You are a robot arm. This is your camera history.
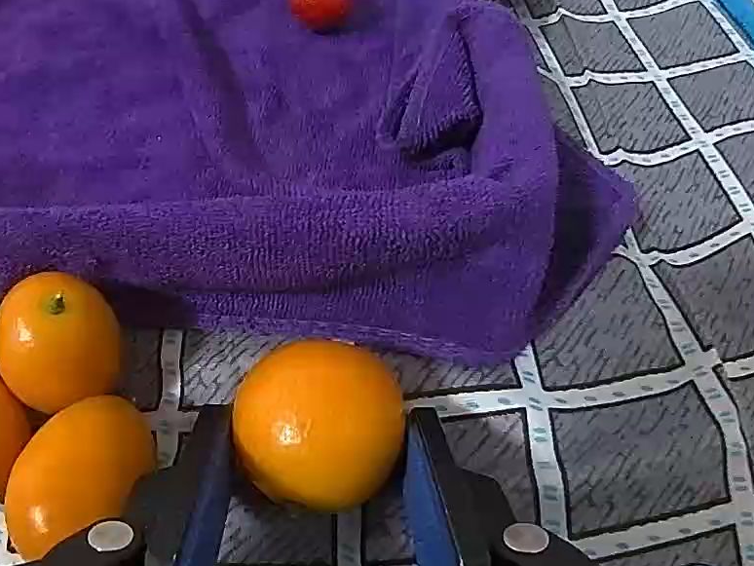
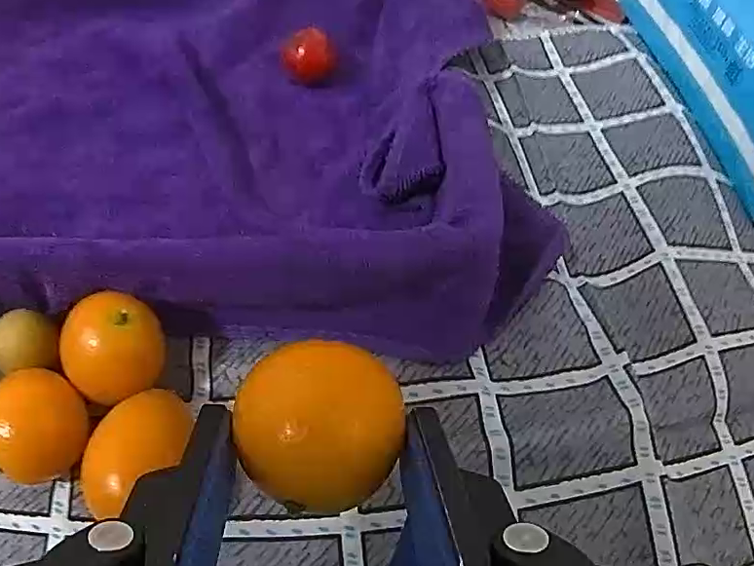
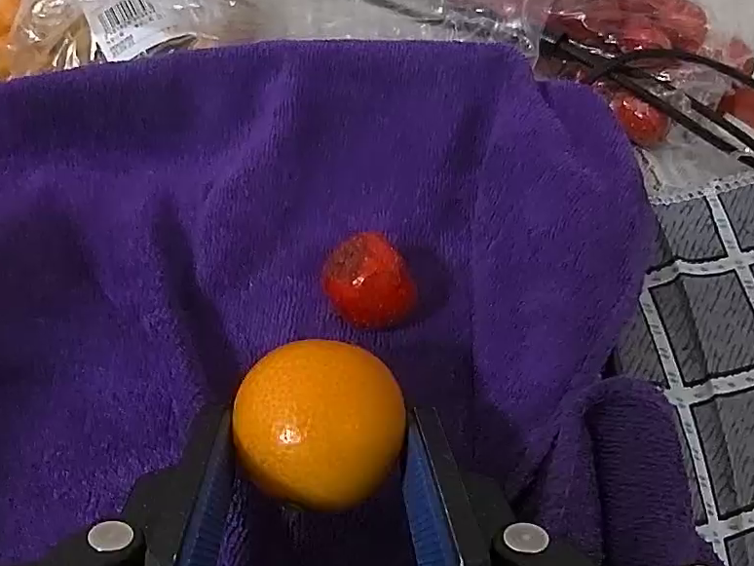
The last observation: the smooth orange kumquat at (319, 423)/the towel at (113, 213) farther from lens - The towel
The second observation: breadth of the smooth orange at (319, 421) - 0.032 metres
